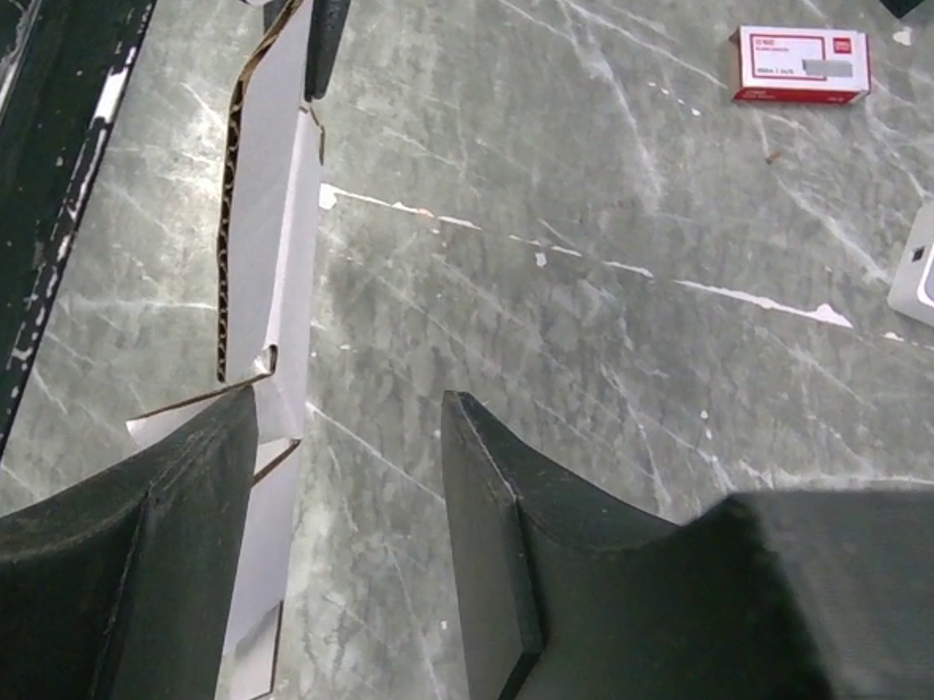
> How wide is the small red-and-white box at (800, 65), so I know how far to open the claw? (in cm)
4.1 cm
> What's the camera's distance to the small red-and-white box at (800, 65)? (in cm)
38.4 cm
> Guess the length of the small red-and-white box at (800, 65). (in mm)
77 mm
